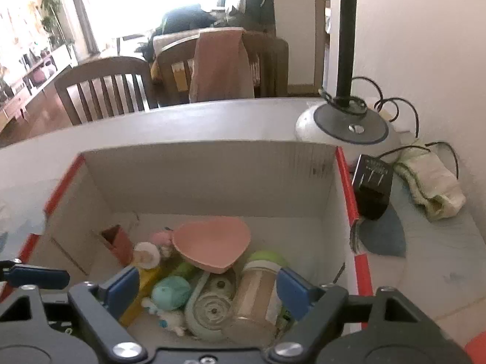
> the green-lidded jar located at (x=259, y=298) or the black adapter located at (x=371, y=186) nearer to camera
the green-lidded jar
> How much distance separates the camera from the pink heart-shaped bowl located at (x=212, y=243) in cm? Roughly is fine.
26 cm
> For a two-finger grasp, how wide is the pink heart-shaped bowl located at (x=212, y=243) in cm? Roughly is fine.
7 cm
